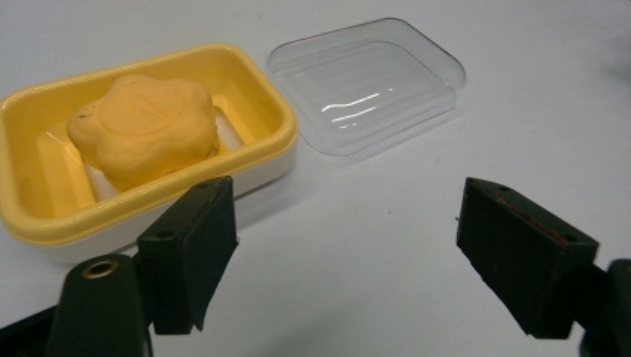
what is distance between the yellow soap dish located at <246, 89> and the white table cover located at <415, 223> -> 12.6 centimeters
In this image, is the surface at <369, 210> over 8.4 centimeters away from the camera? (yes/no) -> Yes
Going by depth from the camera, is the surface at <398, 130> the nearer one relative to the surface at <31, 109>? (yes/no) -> No
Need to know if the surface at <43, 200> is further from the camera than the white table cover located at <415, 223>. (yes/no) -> No
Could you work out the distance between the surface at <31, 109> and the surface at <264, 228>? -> 13.0 centimeters
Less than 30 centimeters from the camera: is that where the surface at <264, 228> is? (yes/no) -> Yes
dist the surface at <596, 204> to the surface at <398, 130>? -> 13.0 centimeters
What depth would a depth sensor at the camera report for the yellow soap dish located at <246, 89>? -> 19.5 centimeters
